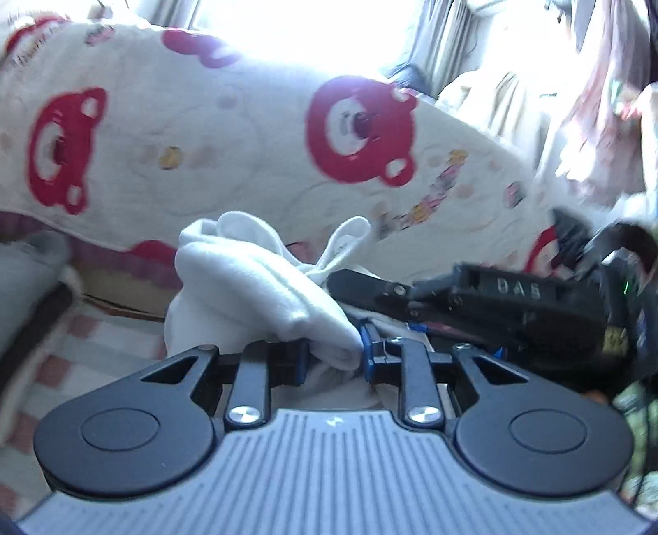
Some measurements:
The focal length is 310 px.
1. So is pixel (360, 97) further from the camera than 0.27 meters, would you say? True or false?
True.
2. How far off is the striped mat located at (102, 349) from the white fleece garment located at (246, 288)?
Taking depth into account, the white fleece garment located at (246, 288) and the striped mat located at (102, 349) are 0.482 meters apart.
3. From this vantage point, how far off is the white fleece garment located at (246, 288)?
The camera depth at the white fleece garment located at (246, 288) is 0.103 meters.
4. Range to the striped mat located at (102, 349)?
The camera sees the striped mat located at (102, 349) at a depth of 0.393 meters.
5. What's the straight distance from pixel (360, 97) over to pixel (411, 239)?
Going straight from pixel (360, 97) to pixel (411, 239) covers 0.285 meters.
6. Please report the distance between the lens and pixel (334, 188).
Pixel (334, 188) is at a depth of 0.520 meters.
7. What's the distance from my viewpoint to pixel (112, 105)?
The camera depth at pixel (112, 105) is 0.372 meters.
